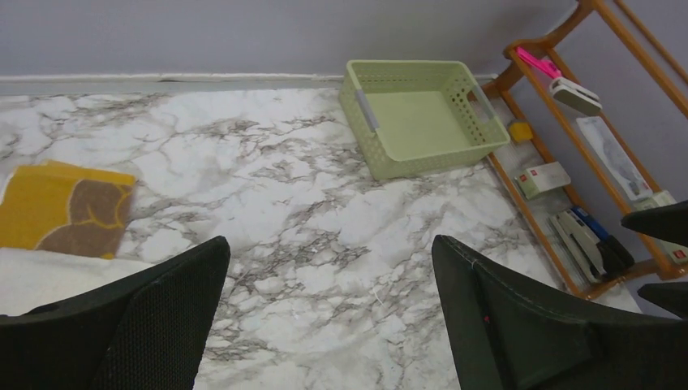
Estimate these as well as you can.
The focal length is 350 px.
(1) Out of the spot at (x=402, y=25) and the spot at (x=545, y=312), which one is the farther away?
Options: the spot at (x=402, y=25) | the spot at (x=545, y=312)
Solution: the spot at (x=402, y=25)
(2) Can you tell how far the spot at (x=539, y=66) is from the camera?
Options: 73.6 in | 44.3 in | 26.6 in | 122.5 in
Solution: 26.6 in
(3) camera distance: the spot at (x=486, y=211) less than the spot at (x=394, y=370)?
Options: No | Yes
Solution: No
